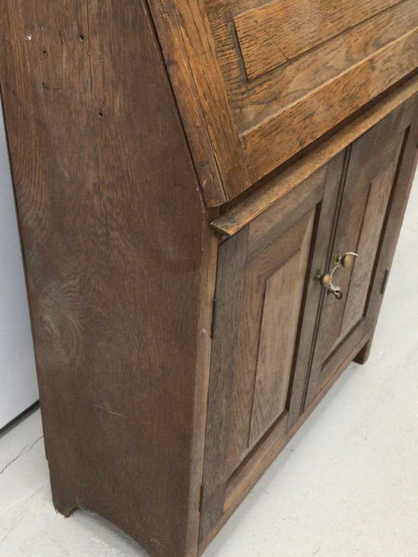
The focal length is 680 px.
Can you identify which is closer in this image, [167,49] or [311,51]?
[167,49]

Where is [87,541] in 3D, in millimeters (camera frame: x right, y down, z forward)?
(-286, 616, 1602)

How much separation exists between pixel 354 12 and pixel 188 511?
971 millimetres

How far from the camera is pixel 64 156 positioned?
1058 millimetres

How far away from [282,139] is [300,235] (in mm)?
318

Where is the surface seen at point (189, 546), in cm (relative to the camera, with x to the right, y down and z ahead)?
(-4, 54, 138)

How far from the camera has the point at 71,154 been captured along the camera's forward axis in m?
1.04

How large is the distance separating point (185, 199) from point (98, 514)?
919 millimetres

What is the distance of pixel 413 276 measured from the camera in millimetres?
2558

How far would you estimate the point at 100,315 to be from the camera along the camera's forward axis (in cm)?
120

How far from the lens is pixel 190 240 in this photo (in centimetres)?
97

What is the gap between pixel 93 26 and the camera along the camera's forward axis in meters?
0.89

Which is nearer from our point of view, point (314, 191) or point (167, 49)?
point (167, 49)

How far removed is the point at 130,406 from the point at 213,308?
31 cm

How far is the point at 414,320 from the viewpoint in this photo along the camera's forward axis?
2.35m

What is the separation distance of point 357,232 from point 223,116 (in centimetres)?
80

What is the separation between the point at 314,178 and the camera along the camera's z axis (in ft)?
4.10

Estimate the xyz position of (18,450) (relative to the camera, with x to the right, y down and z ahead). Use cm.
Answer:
(-51, 46, 180)

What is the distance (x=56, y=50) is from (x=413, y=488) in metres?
1.42

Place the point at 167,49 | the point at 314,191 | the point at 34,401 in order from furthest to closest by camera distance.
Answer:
the point at 34,401
the point at 314,191
the point at 167,49

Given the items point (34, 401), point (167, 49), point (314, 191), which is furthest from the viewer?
point (34, 401)

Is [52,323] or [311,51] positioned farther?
[52,323]

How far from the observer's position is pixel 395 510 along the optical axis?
1.74 meters
